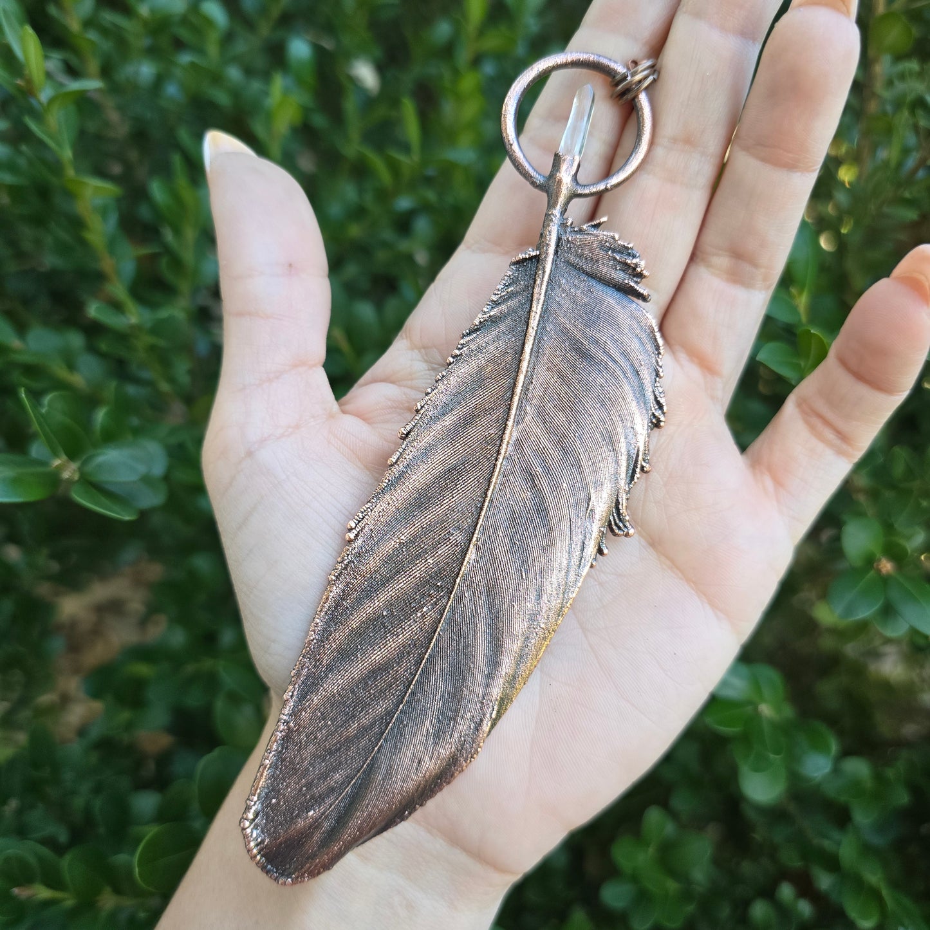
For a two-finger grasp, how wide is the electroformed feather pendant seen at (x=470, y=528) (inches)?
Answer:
1.6 inches
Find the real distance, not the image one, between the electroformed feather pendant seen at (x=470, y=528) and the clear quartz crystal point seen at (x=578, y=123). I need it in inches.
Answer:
3.2 inches
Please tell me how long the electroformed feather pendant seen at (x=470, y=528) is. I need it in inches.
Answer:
6.3 inches
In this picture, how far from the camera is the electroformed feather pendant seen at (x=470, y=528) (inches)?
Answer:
6.7 inches
